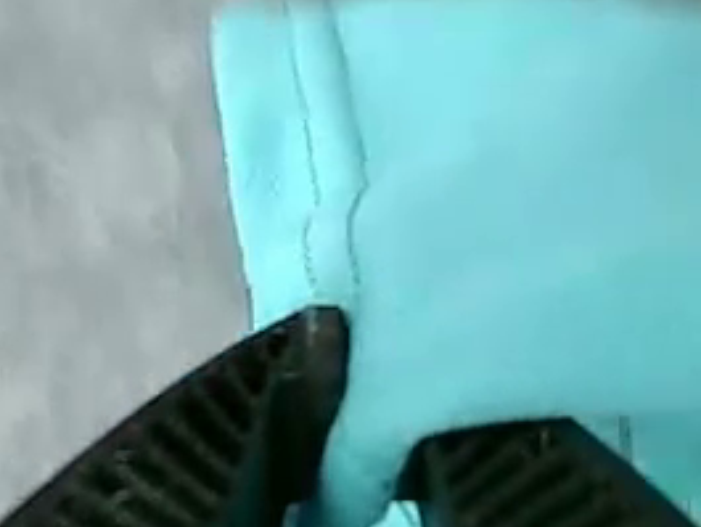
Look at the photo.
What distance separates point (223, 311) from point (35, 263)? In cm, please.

4 centimetres or so.

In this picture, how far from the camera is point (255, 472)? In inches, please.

About 4 inches from the camera.

